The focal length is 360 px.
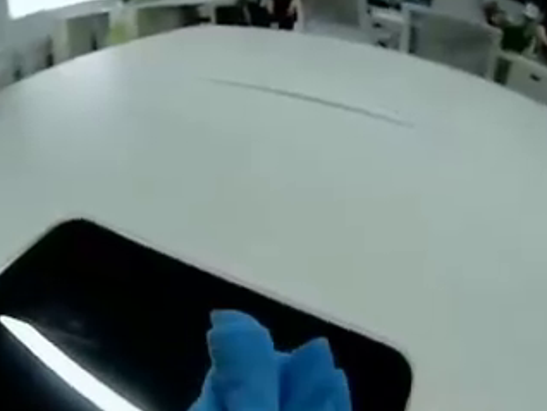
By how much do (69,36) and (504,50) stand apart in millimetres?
4481

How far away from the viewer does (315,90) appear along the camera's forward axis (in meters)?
0.473

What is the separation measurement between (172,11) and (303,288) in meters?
4.117

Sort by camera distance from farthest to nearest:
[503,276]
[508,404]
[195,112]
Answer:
[195,112] > [503,276] > [508,404]

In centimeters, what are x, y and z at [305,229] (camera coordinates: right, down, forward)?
(2.0, 1.5, 22.5)

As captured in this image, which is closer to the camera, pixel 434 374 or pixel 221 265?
pixel 434 374

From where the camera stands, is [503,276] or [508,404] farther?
[503,276]

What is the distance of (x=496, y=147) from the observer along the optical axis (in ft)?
1.302

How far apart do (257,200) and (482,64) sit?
60.08 inches

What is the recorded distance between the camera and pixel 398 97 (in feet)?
1.643

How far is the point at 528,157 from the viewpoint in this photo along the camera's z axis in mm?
393

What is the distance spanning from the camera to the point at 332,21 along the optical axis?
6.034 feet

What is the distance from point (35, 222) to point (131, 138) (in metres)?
0.136

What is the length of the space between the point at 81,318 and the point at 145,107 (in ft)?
1.014

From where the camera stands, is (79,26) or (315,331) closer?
(315,331)

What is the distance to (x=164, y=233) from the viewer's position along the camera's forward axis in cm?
21.4

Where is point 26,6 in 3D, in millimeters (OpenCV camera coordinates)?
(-3001, -2780, 3399)

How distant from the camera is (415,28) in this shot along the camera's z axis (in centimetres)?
140.2

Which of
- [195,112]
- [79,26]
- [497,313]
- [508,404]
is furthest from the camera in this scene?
[79,26]

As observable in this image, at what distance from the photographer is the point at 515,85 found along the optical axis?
6.852 feet

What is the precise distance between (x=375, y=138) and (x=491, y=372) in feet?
0.837

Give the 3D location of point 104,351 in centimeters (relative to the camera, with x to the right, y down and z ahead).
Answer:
(-7.4, 6.3, 13.8)

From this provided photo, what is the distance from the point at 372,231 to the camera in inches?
9.02
